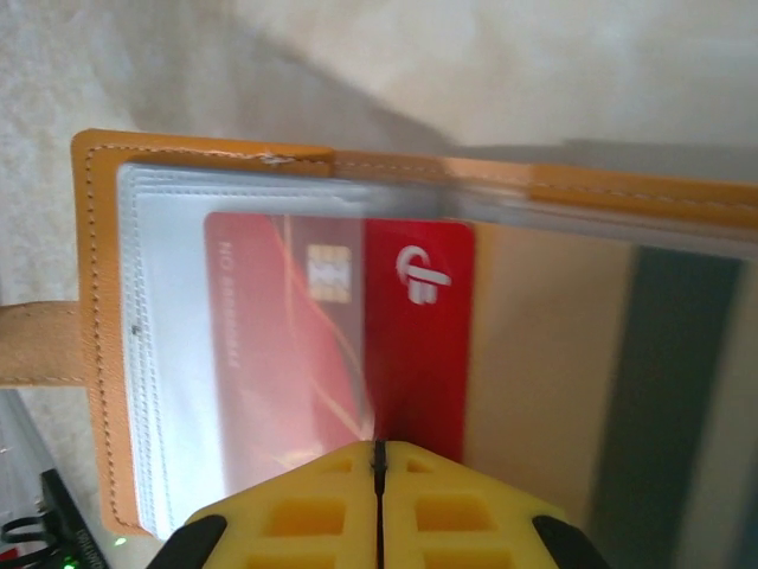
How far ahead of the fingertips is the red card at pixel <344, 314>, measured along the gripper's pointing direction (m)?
0.009 metres
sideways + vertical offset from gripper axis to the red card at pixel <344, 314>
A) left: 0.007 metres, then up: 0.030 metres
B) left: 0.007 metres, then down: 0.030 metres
A)
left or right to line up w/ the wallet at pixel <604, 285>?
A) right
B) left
A)
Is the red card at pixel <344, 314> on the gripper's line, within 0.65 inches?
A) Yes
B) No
B)
